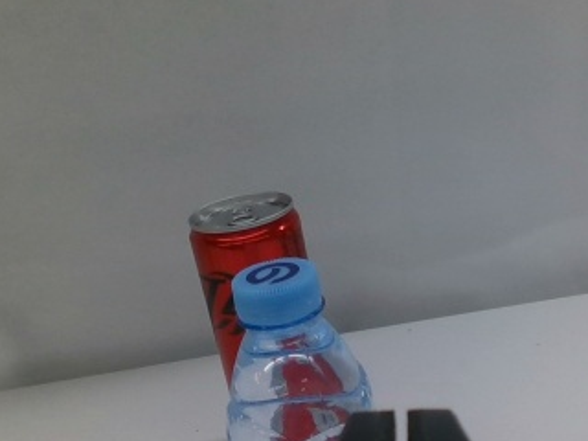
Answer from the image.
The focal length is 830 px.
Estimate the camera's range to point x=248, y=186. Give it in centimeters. It's about 60.3 centimeters away.
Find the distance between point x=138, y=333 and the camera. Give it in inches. Approximately 25.2 inches.
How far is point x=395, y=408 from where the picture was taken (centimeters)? That's 50.6 centimeters.
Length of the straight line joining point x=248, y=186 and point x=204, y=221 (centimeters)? Straight line: 17.6 centimeters.
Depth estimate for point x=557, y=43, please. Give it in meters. Point x=557, y=43 sits about 0.575 meters away.
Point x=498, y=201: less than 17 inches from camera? Nope.
